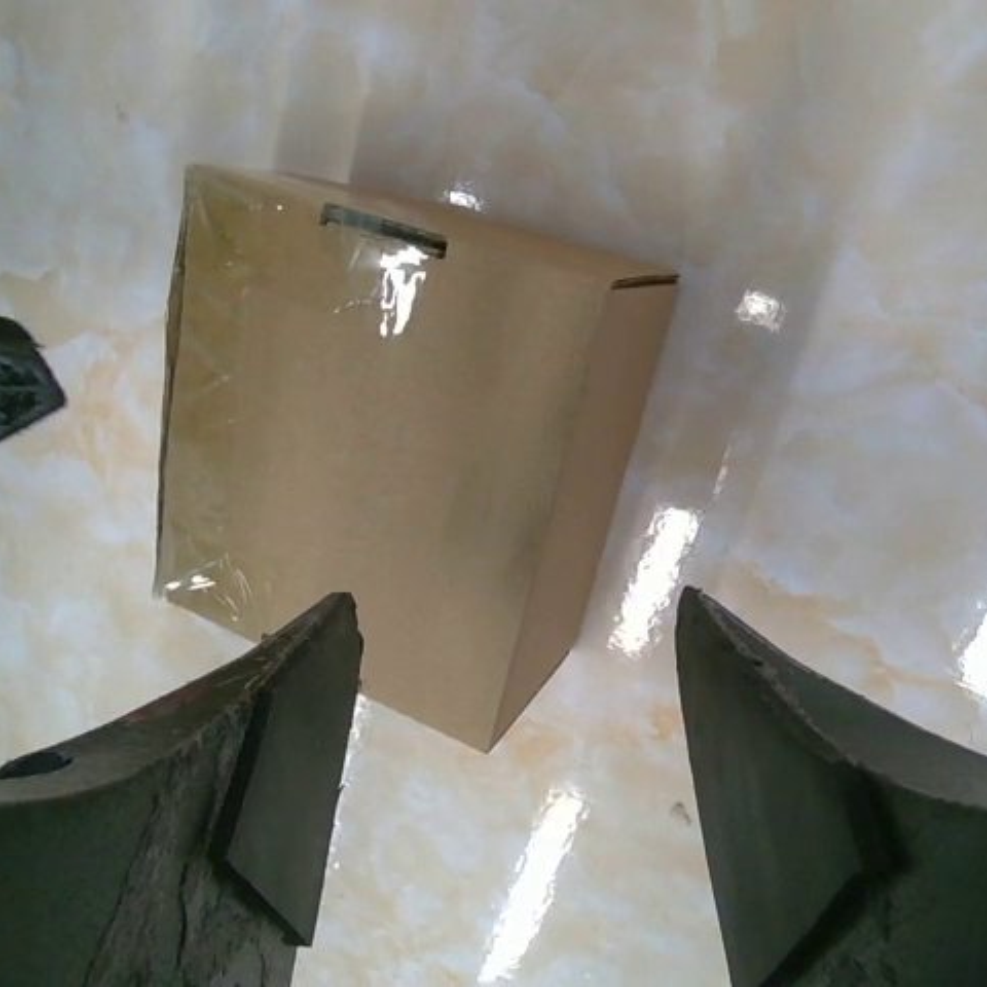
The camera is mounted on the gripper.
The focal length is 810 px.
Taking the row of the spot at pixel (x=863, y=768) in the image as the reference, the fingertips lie above it.
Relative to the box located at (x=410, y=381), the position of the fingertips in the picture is lower.
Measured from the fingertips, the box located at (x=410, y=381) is 5.5cm away.
